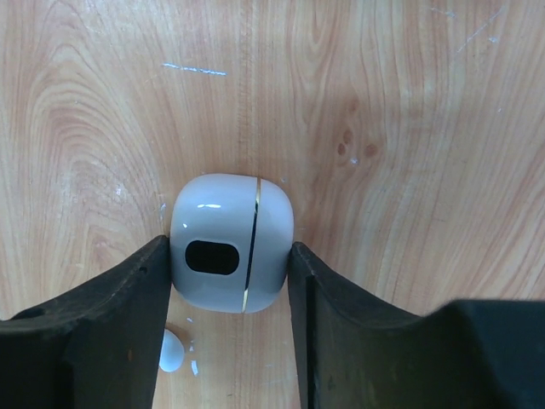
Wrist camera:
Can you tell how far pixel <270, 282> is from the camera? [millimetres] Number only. 134
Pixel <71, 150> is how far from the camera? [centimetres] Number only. 13.3
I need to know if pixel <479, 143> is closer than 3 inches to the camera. no
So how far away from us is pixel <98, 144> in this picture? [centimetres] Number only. 13.4
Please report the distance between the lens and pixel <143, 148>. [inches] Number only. 5.3
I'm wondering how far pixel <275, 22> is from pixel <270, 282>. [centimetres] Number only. 9.2
